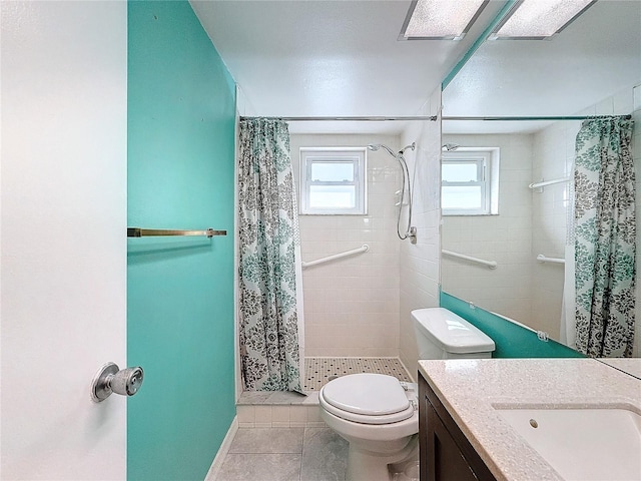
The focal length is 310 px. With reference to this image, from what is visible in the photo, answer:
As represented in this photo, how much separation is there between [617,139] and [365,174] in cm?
207

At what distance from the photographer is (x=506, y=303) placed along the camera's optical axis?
132cm

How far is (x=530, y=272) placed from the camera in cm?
116

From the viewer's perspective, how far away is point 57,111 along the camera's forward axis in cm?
47

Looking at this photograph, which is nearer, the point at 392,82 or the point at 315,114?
the point at 392,82

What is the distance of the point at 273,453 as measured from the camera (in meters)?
1.75

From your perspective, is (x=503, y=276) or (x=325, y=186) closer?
(x=503, y=276)

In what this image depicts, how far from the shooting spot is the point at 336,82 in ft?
6.23

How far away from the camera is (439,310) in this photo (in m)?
1.84

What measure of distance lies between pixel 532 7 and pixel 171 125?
1400 mm

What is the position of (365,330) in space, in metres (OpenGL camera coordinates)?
(0.41, -0.83, -2.83)

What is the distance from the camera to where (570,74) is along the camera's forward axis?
1.00m

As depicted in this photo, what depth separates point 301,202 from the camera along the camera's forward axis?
2834 mm

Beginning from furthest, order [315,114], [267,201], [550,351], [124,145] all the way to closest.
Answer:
[315,114]
[267,201]
[550,351]
[124,145]

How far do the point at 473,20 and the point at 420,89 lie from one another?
0.75 meters

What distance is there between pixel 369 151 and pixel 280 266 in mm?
1443

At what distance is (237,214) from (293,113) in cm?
98

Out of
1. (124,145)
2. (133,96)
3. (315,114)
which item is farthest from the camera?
(315,114)

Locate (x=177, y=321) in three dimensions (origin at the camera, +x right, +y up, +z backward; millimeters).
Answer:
(-544, -307, -1168)

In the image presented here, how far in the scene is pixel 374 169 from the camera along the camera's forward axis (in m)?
2.82

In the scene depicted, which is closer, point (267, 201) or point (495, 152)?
point (495, 152)

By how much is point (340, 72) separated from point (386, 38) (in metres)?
0.37

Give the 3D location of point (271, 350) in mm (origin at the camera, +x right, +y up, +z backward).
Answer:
(-328, -740, -2068)
